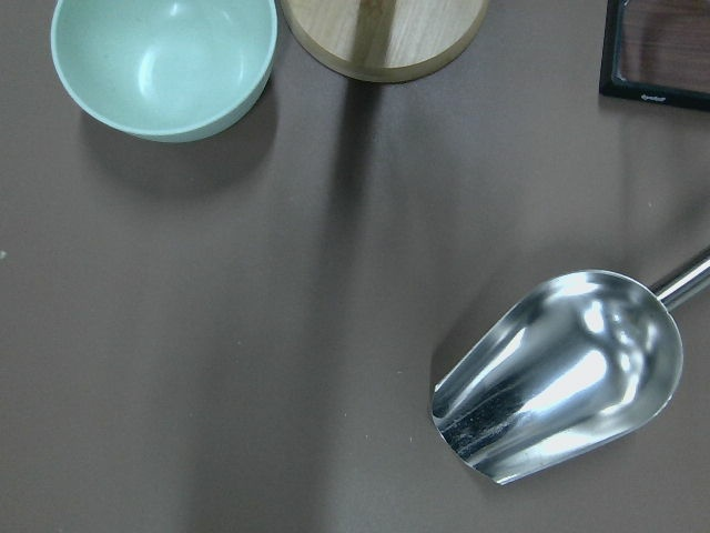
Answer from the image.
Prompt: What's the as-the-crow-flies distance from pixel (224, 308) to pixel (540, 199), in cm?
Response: 22.5 centimeters

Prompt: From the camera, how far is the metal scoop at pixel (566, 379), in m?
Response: Around 0.315 meters.

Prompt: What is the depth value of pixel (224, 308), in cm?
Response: Its depth is about 33.9 centimeters.

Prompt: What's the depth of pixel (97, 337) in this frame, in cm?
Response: Looks like 33.6 centimeters.

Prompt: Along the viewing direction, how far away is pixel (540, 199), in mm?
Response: 349 millimeters or so.

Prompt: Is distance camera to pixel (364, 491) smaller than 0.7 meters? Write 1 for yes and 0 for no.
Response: 1

